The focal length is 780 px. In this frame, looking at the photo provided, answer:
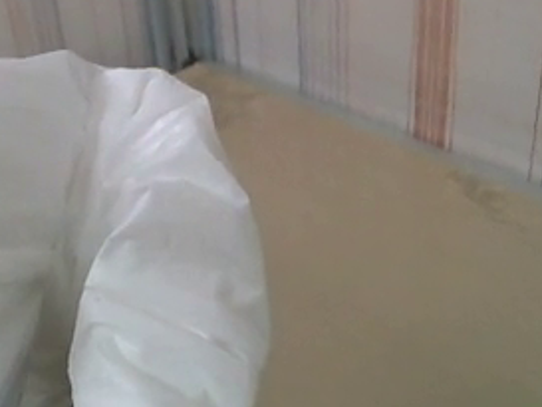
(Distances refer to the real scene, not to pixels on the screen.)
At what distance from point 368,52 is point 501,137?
0.128 metres

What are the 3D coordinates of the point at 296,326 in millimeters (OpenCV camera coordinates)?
(13, 68, 463)

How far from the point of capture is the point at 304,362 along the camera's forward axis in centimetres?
44.0

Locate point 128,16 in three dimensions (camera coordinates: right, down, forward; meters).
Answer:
(-0.145, -0.190, 0.774)

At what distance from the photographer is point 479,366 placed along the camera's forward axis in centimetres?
43.6

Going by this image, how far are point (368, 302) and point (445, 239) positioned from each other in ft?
0.262

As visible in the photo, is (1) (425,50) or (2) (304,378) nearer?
(2) (304,378)

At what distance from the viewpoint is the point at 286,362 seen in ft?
1.444

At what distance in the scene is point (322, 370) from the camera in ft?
1.430

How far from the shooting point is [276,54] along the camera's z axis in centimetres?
74.4

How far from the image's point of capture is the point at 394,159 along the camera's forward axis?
60.4 cm

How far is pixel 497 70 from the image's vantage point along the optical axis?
0.580 metres

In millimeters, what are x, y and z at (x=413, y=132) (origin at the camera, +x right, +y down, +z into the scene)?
(115, -60, 660)

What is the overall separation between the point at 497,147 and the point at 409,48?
0.325ft

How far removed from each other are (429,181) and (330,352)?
7.22 inches

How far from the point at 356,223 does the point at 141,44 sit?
36.5 cm

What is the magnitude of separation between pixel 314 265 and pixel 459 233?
0.316 ft

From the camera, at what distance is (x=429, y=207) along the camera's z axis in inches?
21.71

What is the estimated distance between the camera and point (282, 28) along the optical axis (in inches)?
28.40

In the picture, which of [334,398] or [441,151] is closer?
[334,398]
